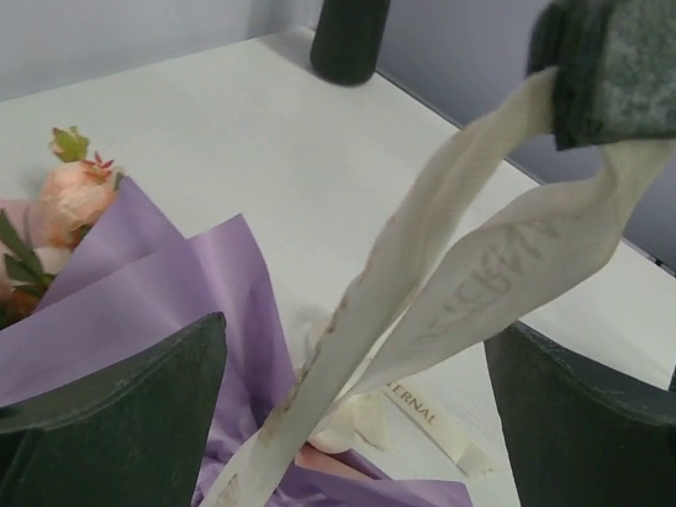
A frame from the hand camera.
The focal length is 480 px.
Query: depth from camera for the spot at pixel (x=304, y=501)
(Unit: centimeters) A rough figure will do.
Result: 32 centimeters.
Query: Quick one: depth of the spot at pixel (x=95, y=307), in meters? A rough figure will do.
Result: 0.28 meters.
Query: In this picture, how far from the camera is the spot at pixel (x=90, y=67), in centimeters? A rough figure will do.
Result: 57 centimeters.
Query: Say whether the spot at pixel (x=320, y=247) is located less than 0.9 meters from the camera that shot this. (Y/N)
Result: Y.
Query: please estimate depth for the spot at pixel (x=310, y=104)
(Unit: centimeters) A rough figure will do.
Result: 66 centimeters.
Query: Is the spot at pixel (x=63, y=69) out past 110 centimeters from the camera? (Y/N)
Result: N.
